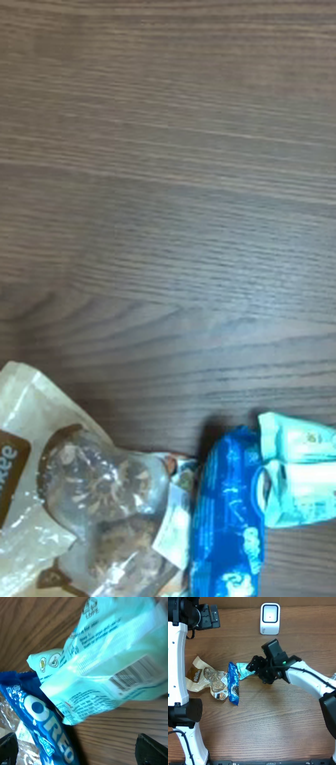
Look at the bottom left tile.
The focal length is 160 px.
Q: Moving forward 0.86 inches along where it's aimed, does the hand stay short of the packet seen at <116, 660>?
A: Nope.
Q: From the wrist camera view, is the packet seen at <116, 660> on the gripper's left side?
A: Nope.
